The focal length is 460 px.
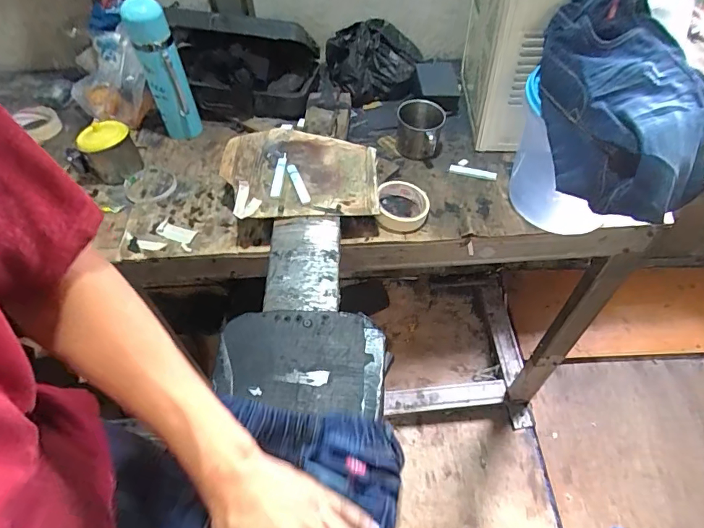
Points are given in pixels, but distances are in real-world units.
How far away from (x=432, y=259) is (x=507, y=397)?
799 millimetres

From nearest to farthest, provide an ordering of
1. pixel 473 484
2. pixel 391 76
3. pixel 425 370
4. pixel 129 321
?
1. pixel 129 321
2. pixel 391 76
3. pixel 473 484
4. pixel 425 370

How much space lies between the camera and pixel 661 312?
1.500 meters

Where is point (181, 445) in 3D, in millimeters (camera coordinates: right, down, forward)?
(-149, 160, 414)

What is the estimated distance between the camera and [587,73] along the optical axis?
53.6 cm

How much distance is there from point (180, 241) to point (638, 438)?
1.418 metres

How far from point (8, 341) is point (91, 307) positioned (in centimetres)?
7.4

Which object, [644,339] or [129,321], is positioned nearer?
[129,321]

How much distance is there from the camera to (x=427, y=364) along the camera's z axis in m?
1.442

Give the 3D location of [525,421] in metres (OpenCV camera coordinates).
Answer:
(0.524, 0.473, 1.337)

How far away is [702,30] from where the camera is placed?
1.794 metres

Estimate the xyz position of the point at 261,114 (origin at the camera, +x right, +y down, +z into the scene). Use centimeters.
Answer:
(-16.4, -27.4, 85.5)

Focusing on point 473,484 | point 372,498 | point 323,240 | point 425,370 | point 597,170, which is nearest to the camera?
point 372,498

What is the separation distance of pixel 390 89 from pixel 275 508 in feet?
2.445

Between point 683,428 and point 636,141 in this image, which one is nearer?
point 636,141

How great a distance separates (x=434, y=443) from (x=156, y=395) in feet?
3.528

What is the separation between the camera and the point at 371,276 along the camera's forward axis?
1.543 m

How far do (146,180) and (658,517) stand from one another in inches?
59.70

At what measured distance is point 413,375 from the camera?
4.712 ft

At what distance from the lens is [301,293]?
601 mm

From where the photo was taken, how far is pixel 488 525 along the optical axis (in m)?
1.207

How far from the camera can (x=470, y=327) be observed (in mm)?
1453

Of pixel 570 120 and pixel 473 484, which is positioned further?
pixel 473 484
